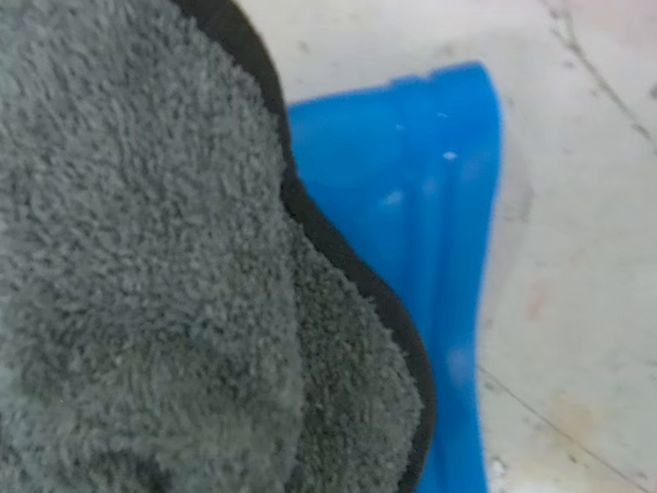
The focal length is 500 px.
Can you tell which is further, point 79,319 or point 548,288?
point 548,288

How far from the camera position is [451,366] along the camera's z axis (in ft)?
0.455

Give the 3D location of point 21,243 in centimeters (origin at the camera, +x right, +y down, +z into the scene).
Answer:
(-4.6, -0.1, 6.7)

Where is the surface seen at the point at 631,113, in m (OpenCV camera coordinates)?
(0.068, -0.029, 0.147)

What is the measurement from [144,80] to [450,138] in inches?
3.16

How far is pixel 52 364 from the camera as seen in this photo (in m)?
0.069

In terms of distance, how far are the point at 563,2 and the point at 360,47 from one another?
4.7 centimetres

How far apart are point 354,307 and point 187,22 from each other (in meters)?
0.056

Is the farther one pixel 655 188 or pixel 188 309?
pixel 655 188

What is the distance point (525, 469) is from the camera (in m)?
0.147

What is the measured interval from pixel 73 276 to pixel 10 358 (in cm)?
1.6

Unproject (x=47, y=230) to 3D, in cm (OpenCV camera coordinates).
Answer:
(-4.2, -0.2, 6.8)

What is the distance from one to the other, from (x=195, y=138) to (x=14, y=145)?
0.092 ft

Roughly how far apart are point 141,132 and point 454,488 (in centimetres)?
11.5

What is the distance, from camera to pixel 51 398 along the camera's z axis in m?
0.069

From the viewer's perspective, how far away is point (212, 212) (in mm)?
78

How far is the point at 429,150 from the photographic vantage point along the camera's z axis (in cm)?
13.2

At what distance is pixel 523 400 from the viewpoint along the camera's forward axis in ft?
0.482

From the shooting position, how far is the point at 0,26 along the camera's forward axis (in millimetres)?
67

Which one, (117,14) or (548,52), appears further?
(548,52)

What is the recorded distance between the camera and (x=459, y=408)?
0.139 metres
